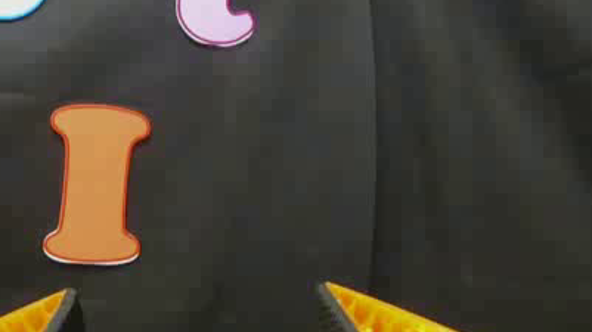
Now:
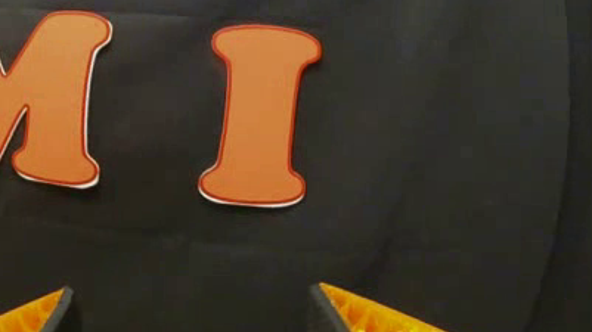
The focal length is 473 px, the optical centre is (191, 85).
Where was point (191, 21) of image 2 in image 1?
[32, 99]
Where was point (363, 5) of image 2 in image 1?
[193, 83]
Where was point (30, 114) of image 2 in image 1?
out of view
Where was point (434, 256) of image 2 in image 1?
[261, 299]
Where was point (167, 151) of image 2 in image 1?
[13, 216]
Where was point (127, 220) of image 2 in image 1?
out of view
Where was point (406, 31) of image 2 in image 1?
[227, 108]
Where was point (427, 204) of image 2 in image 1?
[249, 256]
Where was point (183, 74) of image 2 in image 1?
[26, 147]
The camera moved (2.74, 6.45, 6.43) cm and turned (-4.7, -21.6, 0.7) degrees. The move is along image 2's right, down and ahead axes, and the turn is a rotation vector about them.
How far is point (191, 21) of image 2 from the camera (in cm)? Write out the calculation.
In image 1: (32, 99)
Lens distortion: too large to triangulate
Estimated depth: about 64.0 cm
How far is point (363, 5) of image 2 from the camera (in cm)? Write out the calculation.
In image 1: (193, 83)
Lens distortion: too large to triangulate
Estimated depth: about 61.2 cm
